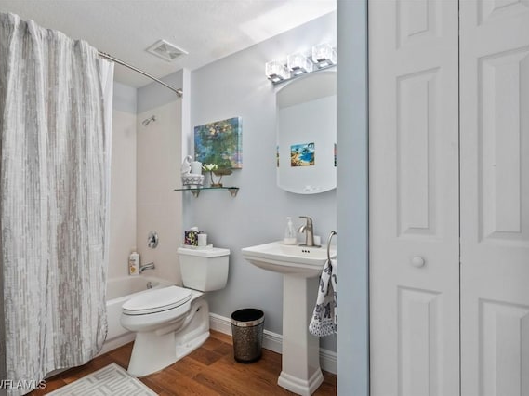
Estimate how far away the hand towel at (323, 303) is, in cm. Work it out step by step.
Opposite edges: (327, 260), (327, 335)
True size: about 37.9 cm
Apparent size = 335 - 260 = 75 px
Focal length: about 280 px
Distance = focal length * true size / apparent size = 280 * 37.9 / 75 = 141.5 cm
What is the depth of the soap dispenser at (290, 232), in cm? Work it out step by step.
Opposite edges: (290, 216), (290, 244)
True size: about 19.6 cm
Apparent size = 244 - 216 = 28 px
Distance = focal length * true size / apparent size = 280 * 19.6 / 28 = 196.0 cm
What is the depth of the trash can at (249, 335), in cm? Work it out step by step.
Opposite edges: (247, 307), (247, 363)
True size: about 38.4 cm
Apparent size = 363 - 307 = 56 px
Distance = focal length * true size / apparent size = 280 * 38.4 / 56 = 192.0 cm
